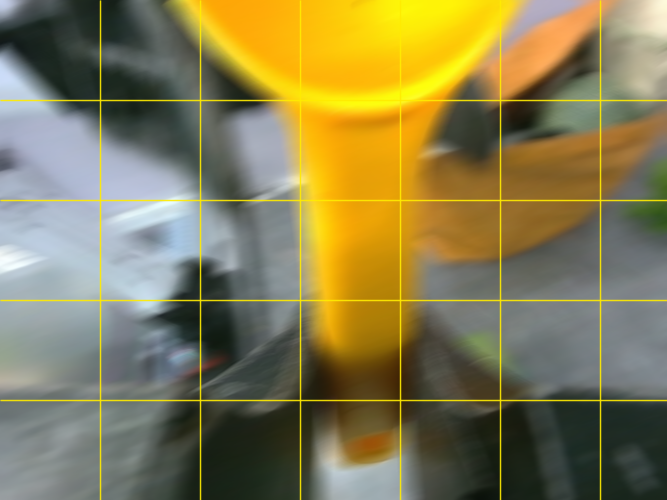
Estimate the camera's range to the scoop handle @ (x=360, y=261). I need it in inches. 3.5 inches
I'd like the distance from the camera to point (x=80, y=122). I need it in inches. 27.7 inches
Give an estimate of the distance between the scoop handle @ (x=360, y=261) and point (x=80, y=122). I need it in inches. 29.5 inches
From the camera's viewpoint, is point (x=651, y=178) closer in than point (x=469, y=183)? nope
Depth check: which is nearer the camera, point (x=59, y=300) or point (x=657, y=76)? point (x=657, y=76)
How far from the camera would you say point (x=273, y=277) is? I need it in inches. 27.2 inches
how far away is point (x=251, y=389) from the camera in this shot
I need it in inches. 3.0 inches
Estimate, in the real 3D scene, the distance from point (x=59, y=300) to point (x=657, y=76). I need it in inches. 35.1 inches
